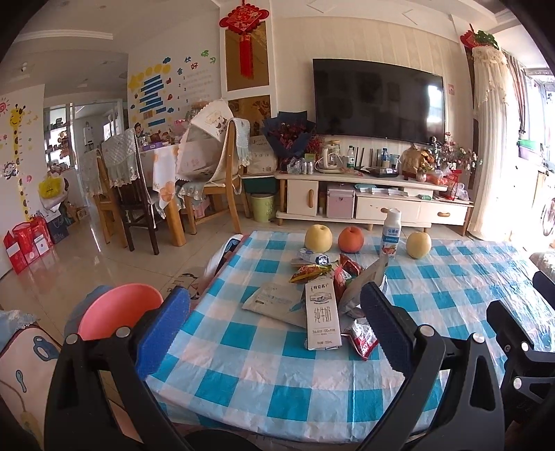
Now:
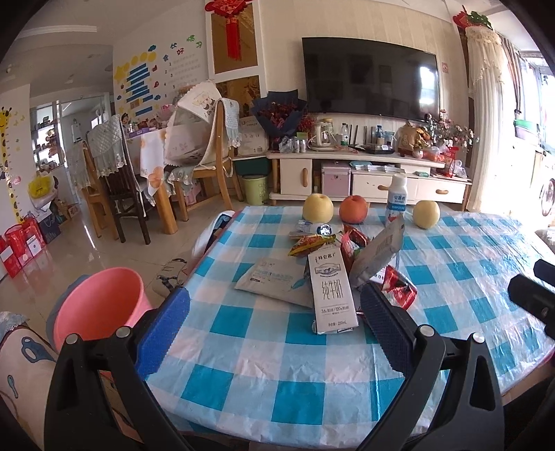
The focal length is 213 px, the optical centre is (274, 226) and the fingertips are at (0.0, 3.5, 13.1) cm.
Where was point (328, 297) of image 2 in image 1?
[318, 321]
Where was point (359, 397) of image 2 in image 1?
[338, 402]
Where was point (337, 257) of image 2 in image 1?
[329, 288]
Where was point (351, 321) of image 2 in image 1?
[336, 341]
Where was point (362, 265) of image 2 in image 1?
[350, 295]
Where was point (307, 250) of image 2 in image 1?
[305, 279]
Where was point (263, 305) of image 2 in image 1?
[266, 324]
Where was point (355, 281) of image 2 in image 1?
[343, 308]
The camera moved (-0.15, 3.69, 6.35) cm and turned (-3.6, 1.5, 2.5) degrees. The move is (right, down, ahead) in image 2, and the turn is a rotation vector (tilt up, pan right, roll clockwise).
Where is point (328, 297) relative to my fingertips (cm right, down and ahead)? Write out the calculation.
In image 1: (318, 321)
Lens distortion: too large to triangulate
Estimated depth ≈ 27.1 cm
Right of the camera ≈ 7.3 cm
Down from the camera ≈ 9.6 cm
Offset = (right, down, depth) - fingertips = (7.3, 9.6, 27.1) - (0.0, 3.5, 13.1) = (7.3, 6.1, 14.0) cm
Between the fingers? no
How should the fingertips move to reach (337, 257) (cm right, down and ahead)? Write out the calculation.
In image 1: (329, 288)
Lens distortion: too large to triangulate
Estimated depth ≈ 31.5 cm
Right of the camera ≈ 9.7 cm
Down from the camera ≈ 4.8 cm
Offset = (right, down, depth) - fingertips = (9.7, 4.8, 31.5) - (0.0, 3.5, 13.1) = (9.7, 1.3, 18.4) cm
Between the fingers? no
